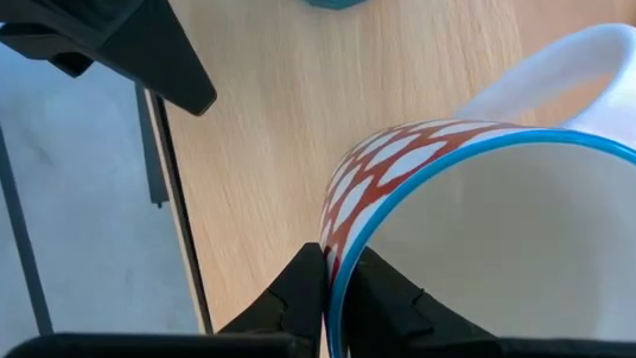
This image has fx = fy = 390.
Relative to the camera, point x=88, y=248 sits at a depth of 1.339 m.
Point x=128, y=319 has a depth from the camera of 1.315 m.
Comparing point x=407, y=164 and point x=93, y=224, the more distant object is point x=93, y=224.
In this photo, of point x=413, y=38 and point x=501, y=191, the more distant one is point x=413, y=38.
The straight-line distance between point x=93, y=224 and point x=128, y=319 is 0.365 m.
